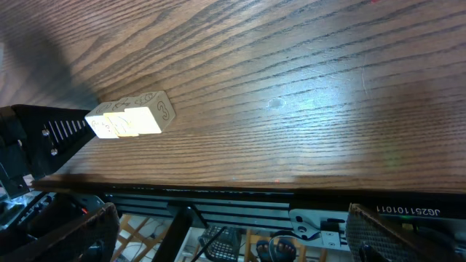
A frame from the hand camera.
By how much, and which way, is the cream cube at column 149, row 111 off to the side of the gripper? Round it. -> Left 7 cm
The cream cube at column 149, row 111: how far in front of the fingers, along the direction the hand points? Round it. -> 13 cm
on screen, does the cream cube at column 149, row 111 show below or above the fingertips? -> Above
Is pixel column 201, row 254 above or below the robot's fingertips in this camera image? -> Below
